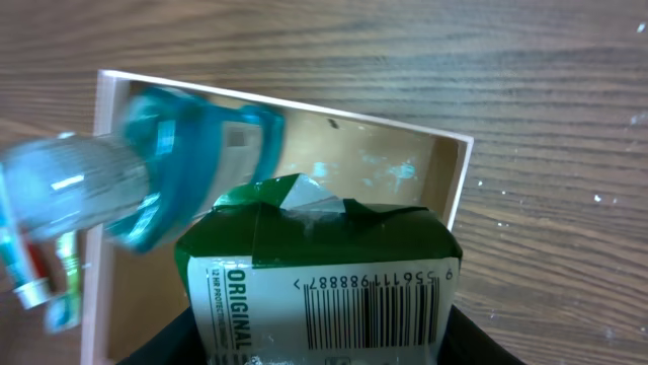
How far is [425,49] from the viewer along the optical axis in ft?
0.77

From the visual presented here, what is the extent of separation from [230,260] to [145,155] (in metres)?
0.09

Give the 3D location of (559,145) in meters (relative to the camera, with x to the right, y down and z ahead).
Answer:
(0.164, -0.025, 0.224)

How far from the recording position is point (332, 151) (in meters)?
0.26

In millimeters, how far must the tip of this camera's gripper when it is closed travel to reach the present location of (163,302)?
216

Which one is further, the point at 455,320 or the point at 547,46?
the point at 547,46

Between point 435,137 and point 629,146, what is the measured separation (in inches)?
4.85

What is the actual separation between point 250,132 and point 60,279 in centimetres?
28.7

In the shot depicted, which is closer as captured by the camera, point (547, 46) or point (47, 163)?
point (47, 163)

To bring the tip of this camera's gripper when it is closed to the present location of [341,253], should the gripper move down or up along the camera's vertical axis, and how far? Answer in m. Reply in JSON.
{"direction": "up", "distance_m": 0.021}

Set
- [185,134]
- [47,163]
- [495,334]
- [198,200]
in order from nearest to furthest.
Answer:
[47,163]
[185,134]
[198,200]
[495,334]

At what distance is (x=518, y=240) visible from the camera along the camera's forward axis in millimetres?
238

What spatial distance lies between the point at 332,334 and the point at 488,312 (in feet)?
0.76

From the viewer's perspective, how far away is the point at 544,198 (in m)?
0.23

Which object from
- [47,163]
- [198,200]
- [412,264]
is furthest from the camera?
[198,200]

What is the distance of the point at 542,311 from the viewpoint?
0.789 feet

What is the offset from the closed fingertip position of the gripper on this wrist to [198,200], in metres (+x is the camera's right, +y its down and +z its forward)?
(-0.060, -0.026, 0.066)

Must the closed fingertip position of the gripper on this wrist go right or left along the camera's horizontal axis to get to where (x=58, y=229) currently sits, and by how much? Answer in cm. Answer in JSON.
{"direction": "left", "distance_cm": 8.3}

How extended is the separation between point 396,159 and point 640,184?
160mm

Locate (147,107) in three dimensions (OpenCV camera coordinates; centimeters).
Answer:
(-7.2, -3.0, 13.5)

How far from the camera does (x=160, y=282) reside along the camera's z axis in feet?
0.83

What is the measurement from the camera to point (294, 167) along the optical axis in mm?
264

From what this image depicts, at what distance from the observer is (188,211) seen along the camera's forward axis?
0.516ft

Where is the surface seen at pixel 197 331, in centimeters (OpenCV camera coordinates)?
(-2.5, 3.0, 6.6)

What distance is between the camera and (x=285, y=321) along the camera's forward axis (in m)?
0.07

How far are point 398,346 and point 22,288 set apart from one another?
39.7 centimetres

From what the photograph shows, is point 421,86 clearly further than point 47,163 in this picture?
Yes
